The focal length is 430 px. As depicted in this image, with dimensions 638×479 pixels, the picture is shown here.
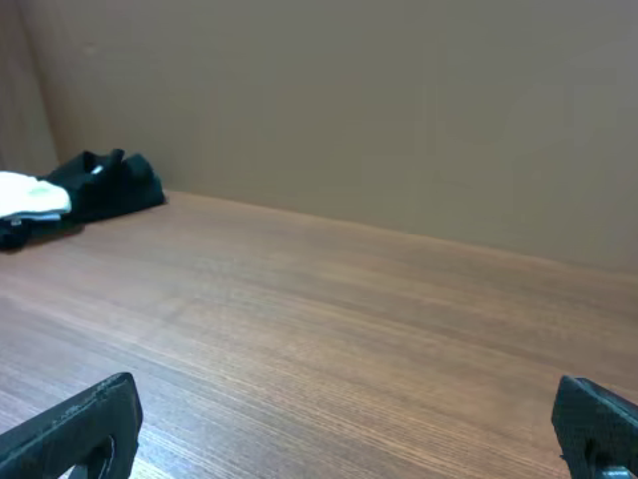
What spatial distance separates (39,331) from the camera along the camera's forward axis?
451 millimetres

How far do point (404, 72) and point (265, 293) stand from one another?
340 mm

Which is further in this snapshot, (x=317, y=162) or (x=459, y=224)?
(x=317, y=162)

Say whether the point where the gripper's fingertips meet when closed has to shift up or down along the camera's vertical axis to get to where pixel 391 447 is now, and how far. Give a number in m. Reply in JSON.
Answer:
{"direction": "down", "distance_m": 0.114}

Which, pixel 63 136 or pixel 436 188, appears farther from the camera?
pixel 63 136

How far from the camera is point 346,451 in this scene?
0.303m

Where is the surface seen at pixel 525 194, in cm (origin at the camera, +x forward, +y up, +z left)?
(54.7, 5.9, -27.4)

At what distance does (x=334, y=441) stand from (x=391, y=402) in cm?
5.9

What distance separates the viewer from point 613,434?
0.233 ft

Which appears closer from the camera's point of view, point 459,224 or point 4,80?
point 459,224

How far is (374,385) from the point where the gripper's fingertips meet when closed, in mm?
284

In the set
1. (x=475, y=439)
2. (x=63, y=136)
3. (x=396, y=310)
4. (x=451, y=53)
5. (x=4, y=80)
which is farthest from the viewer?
(x=63, y=136)

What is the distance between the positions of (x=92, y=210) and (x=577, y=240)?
0.726 meters

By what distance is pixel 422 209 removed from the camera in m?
0.627

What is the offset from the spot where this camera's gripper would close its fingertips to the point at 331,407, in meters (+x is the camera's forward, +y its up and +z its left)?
(0.247, -0.098, -0.002)

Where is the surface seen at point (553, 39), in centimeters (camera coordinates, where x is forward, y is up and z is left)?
(46.8, 23.0, -26.9)

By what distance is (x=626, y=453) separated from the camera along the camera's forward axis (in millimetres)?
68

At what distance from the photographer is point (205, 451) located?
310mm

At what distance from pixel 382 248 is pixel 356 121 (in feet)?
0.617

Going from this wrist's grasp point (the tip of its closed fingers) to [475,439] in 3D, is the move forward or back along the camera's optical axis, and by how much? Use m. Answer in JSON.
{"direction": "forward", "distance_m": 0.211}

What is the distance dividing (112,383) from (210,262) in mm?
498

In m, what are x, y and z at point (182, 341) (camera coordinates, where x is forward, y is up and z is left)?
(0.427, -0.098, 0.130)

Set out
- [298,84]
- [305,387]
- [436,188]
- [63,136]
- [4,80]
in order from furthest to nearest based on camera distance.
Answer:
[63,136], [4,80], [298,84], [436,188], [305,387]

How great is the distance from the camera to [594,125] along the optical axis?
479 millimetres

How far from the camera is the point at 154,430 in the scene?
13.01 inches

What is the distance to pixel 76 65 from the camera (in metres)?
0.871

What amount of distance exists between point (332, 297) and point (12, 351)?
31.0cm
